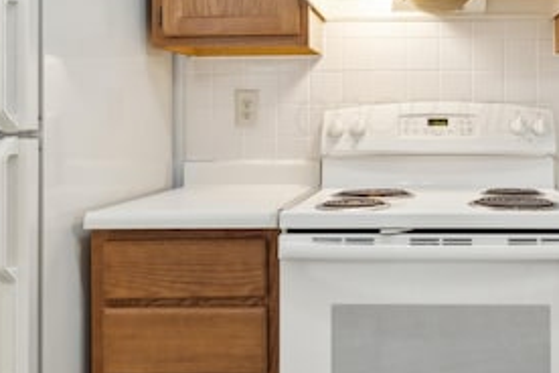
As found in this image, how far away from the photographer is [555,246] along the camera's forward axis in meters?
1.57

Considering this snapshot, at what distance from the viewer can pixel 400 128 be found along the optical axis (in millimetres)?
2200

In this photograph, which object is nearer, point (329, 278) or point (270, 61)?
point (329, 278)

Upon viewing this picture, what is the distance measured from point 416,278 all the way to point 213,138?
99cm

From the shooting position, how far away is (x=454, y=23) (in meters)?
2.20

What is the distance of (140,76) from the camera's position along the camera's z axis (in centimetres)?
215

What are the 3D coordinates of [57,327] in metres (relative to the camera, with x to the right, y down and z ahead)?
(-0.49, 0.31, 1.78)

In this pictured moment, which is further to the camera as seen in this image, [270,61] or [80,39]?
[270,61]

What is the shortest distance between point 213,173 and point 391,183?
0.59m

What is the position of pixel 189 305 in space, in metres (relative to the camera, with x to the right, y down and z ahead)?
(-0.20, 0.28, 1.81)

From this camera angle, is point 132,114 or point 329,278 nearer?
point 329,278

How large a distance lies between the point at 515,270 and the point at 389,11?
3.24 ft

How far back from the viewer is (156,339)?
1826 millimetres

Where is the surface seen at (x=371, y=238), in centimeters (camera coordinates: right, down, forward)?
(22, 12, 168)

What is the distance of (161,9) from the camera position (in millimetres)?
2071

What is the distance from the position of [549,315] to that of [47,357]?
3.74ft

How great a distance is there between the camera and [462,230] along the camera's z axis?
5.36ft

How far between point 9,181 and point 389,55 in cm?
117

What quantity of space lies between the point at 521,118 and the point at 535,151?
112 mm

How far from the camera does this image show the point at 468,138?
7.06ft

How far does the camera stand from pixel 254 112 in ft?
7.80
